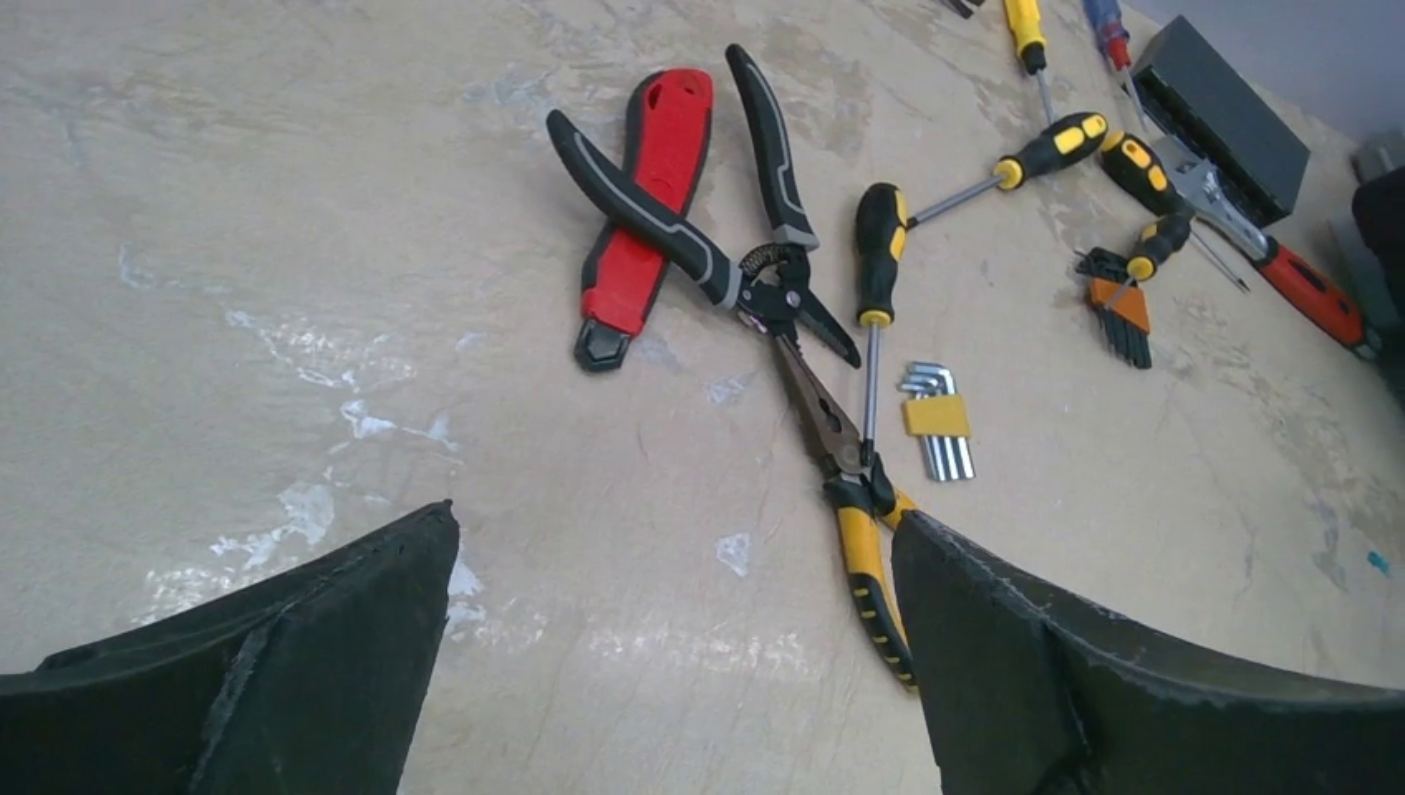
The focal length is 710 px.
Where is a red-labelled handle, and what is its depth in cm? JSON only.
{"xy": [1309, 290], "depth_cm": 52.6}
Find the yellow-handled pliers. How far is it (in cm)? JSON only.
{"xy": [860, 492], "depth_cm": 30.4}
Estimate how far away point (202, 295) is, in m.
0.240
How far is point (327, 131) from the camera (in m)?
0.277
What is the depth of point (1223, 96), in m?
0.547
